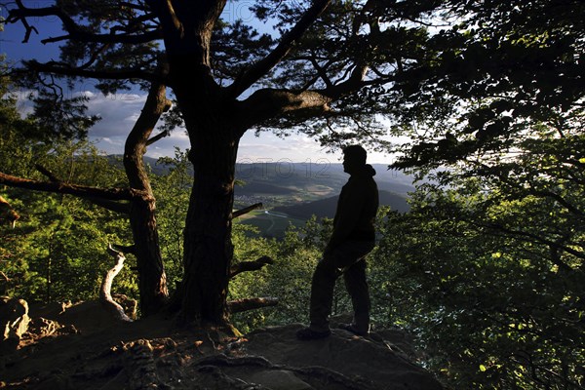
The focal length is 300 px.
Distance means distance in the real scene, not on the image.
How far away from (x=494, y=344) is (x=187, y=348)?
3.44 meters

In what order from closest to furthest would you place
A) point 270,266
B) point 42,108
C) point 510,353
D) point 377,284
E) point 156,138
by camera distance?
point 510,353, point 42,108, point 156,138, point 377,284, point 270,266

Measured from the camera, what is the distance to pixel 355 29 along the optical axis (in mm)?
5750

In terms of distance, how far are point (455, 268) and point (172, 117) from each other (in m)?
8.32

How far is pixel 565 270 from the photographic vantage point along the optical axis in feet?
9.54

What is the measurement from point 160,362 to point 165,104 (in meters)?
5.70

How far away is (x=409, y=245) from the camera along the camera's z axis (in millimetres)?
5070

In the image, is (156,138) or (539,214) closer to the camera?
(539,214)

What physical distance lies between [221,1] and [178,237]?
52.5ft

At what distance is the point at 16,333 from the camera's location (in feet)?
15.9

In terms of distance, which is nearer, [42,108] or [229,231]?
[229,231]

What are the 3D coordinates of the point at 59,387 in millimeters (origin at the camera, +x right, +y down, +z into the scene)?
(-2353, 1949, 3068)

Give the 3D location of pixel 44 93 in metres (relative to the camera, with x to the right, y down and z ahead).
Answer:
(-5.12, -2.10, 6.25)

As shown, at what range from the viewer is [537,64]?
1.90m

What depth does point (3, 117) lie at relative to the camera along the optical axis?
6.43 metres

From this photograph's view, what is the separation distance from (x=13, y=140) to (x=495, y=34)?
21.8m

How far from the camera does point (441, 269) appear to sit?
3.49 metres

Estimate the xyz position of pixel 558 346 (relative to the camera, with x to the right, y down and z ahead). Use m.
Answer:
(2.13, 1.22, 2.43)

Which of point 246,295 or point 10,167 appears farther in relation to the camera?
point 246,295

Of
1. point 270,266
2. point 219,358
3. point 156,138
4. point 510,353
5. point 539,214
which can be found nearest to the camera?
point 510,353

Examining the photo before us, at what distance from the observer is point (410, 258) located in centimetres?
434

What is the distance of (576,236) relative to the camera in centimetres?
544

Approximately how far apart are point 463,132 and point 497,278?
87.5 inches
